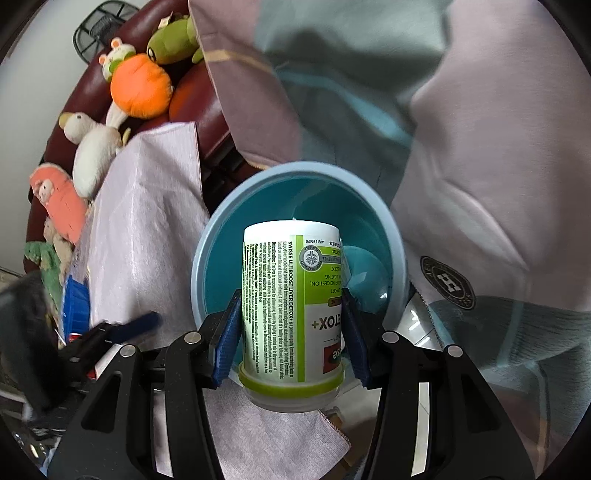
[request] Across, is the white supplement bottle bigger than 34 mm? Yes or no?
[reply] yes
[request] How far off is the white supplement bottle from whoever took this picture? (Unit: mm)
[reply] roughly 89 mm
